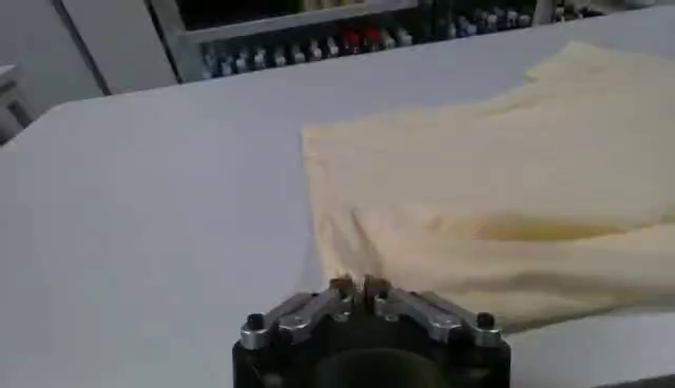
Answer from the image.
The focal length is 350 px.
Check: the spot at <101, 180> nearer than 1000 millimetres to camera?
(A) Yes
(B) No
A
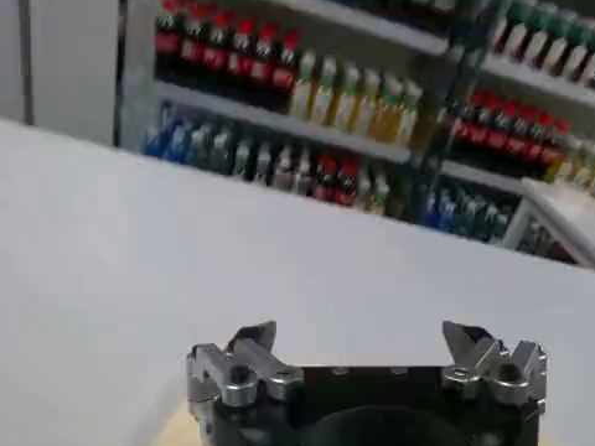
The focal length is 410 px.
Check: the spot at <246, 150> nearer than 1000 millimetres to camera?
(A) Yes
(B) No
B
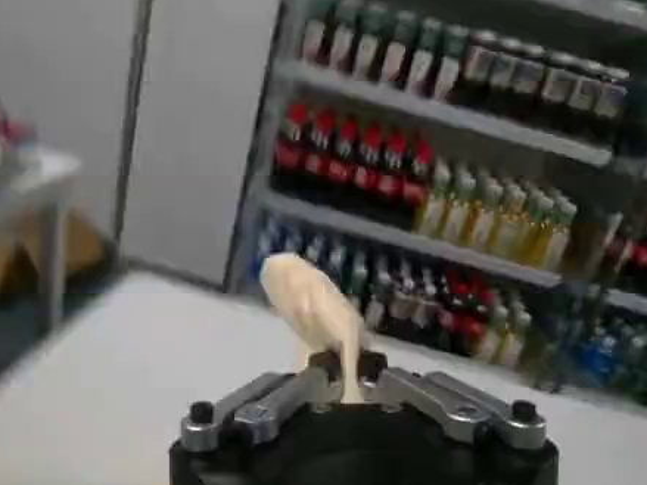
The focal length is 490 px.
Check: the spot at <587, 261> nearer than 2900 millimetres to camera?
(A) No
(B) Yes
B
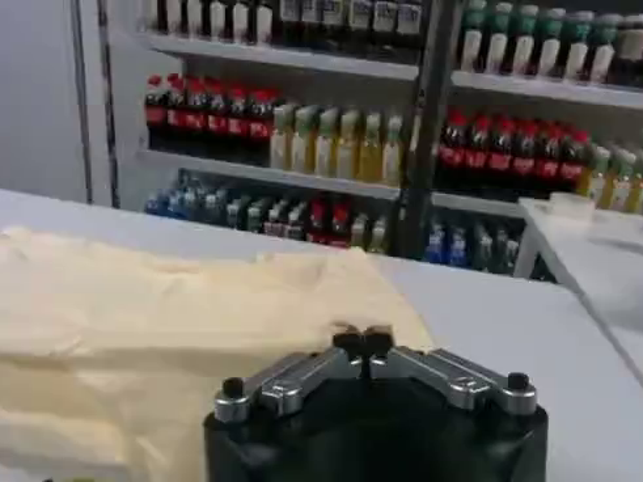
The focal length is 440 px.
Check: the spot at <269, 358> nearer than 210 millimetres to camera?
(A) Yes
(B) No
B
